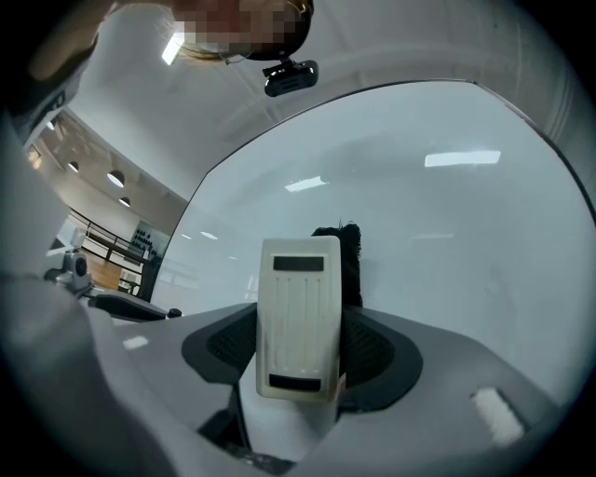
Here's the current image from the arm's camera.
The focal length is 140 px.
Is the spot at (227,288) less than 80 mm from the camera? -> No.
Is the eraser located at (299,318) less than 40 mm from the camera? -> No.
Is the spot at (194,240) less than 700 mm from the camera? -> Yes.
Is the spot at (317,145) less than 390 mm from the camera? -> Yes.
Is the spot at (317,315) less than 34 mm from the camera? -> No.
